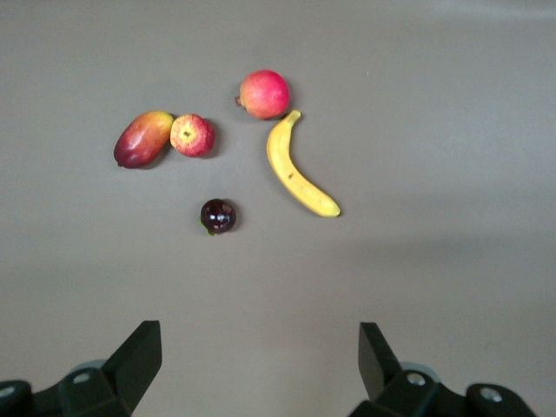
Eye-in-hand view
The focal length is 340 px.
Would the yellow banana have to shift left in the image to move horizontally toward the apple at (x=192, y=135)?
(A) yes
(B) no
=> A
To make space for a caption beside the yellow banana, away from the apple, should the image be padded on the right or left edge?
(A) right
(B) left
=> A
If this picture were rotated 90 degrees counterclockwise, which of the apple or the small dark fruit at (x=217, y=217) would be further left?
(A) the apple
(B) the small dark fruit
=> A
